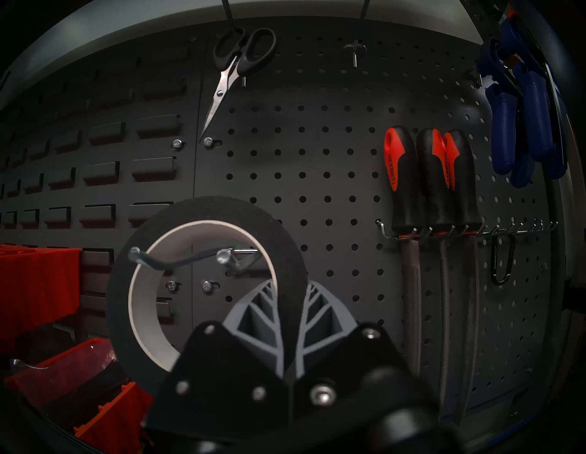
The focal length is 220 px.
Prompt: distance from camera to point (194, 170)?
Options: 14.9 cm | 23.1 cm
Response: 23.1 cm

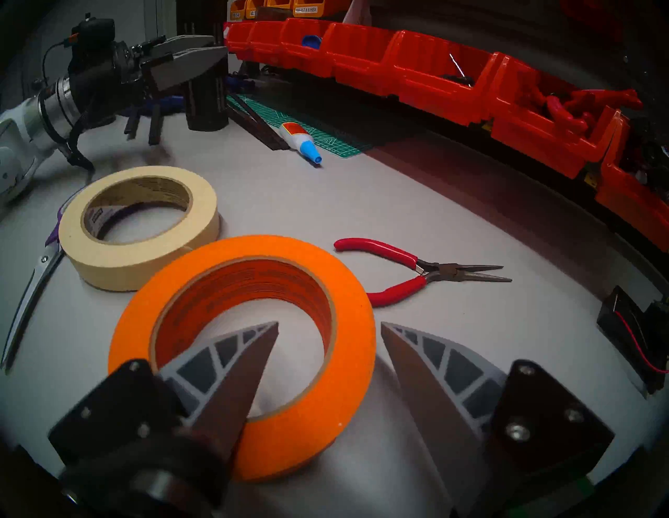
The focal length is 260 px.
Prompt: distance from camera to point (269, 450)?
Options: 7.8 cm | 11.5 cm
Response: 7.8 cm

